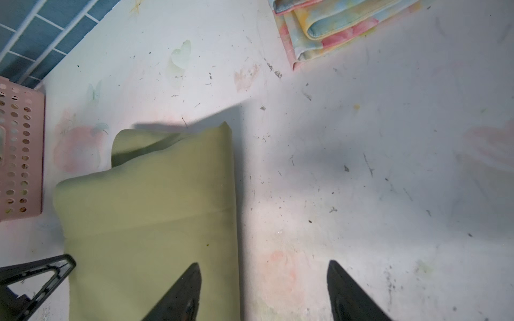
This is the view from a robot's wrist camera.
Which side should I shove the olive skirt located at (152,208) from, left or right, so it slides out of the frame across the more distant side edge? left
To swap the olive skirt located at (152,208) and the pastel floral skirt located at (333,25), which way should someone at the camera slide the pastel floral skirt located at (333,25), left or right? left
